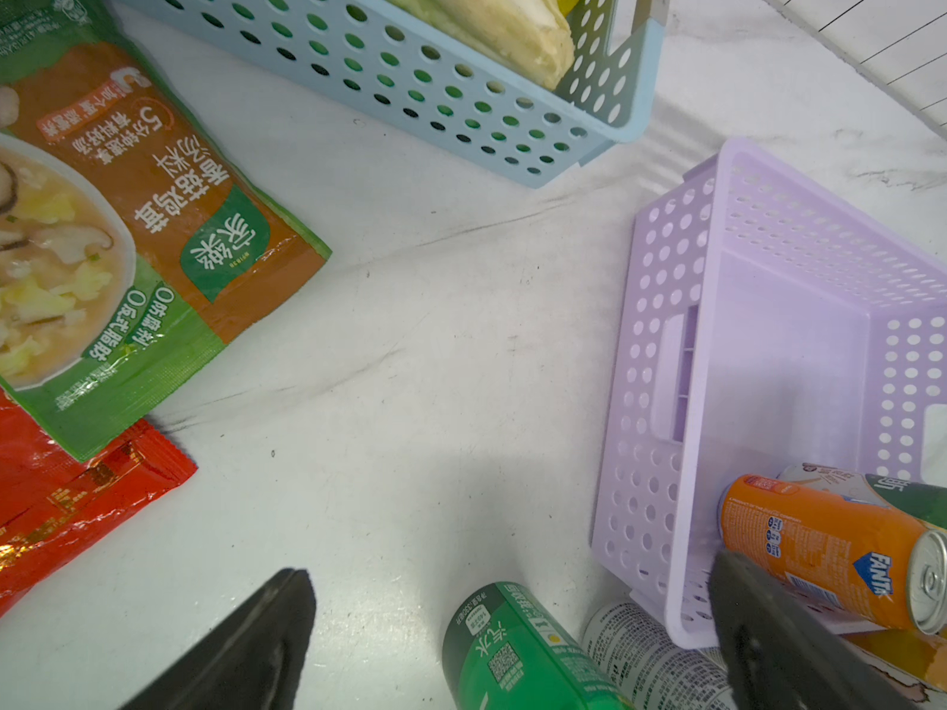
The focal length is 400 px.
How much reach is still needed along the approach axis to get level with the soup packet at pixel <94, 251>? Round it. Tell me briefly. The soup packet at pixel <94, 251>: 10 cm.
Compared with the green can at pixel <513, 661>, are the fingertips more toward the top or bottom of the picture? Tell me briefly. The fingertips are closer to the top edge than the green can at pixel <513, 661>.
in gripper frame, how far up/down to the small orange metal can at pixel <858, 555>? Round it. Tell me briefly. Move 11 cm down.
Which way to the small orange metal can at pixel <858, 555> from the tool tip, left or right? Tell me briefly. Right!
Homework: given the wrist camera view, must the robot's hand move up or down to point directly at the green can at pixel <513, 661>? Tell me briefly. Nudge it down.
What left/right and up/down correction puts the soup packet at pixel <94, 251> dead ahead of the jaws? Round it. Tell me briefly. Approximately 16 cm to the left and 5 cm up.
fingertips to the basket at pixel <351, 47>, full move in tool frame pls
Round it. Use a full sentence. Move the gripper 6 cm to the left, 12 cm up and 14 cm forward.
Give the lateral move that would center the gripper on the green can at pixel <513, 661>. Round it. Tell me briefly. Estimate: 1 cm to the right.
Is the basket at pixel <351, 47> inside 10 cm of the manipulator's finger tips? No
